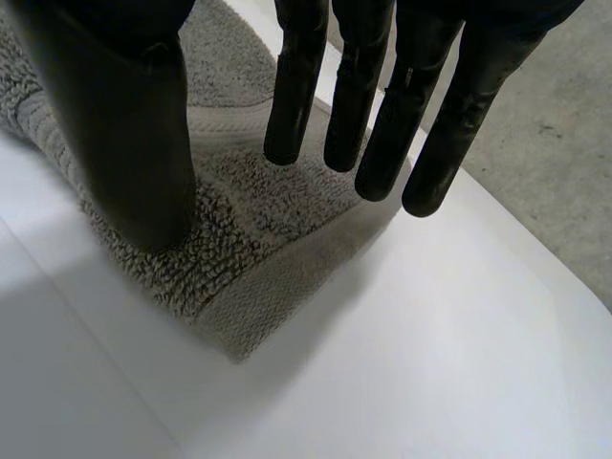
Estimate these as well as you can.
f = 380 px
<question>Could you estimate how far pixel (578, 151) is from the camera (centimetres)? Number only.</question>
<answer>47.9</answer>
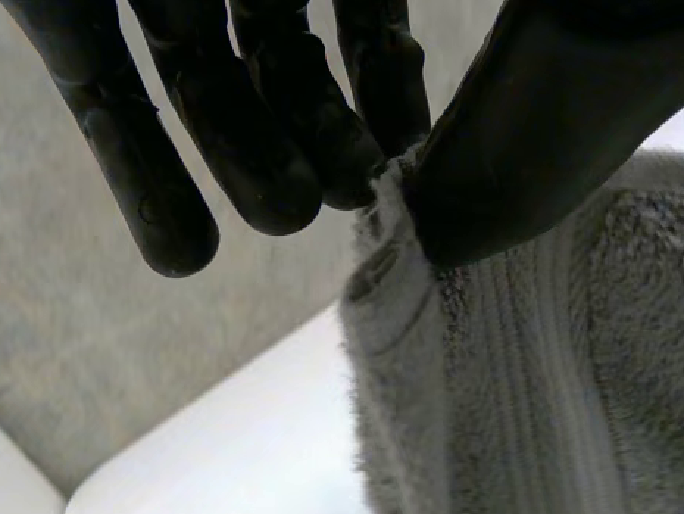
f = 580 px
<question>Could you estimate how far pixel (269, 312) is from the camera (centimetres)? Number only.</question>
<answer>71.4</answer>
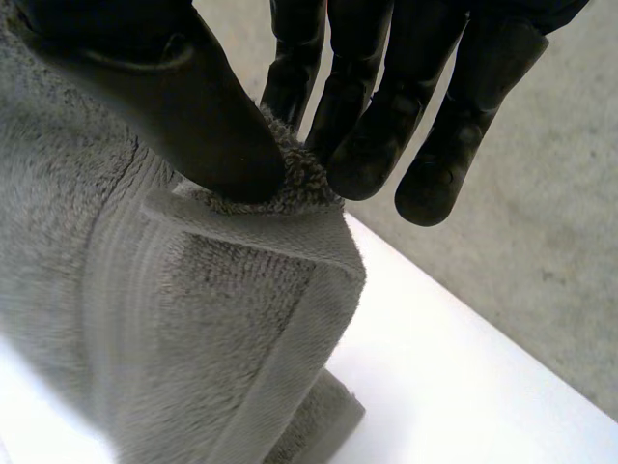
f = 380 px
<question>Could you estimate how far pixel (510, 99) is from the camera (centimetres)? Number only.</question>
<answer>51.0</answer>
